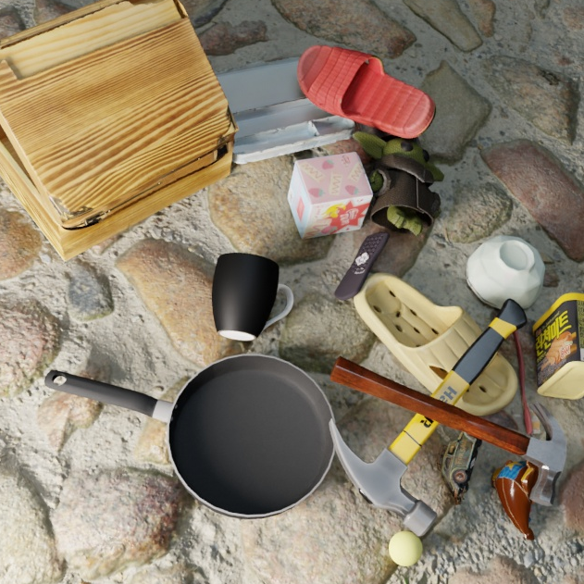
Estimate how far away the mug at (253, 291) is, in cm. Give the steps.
Edge pixels: (250, 253), (250, 341)
True size ≈ 11.6 cm
Size in the image = 341 − 253 = 88 px
Focal length ≈ 850 px
Depth = focal length × true size / size in the image = 850 × 11.6 / 88 = 112.0 cm
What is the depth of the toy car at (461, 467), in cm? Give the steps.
Edge pixels: (475, 438), (455, 503)
True size ≈ 8.7 cm
Size in the image = √((475 − 455)² + (503 − 438)²) = 68 px
Depth = focal length × true size / size in the image = 850 × 8.7 / 68 = 108.7 cm
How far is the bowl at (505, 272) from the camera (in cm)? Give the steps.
Edge pixels: (465, 272), (545, 272)
True size ≈ 11.5 cm
Size in the image = 545 − 465 = 80 px
Depth = focal length × true size / size in the image = 850 × 11.5 / 80 = 122.2 cm
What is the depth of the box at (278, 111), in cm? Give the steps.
Edge pixels: (233, 149), (354, 123)
True size ≈ 19.1 cm
Size in the image = √((354 − 233)² + (149 − 123)²) = 124 px
Depth = focal length × true size / size in the image = 850 × 19.1 / 124 = 130.9 cm
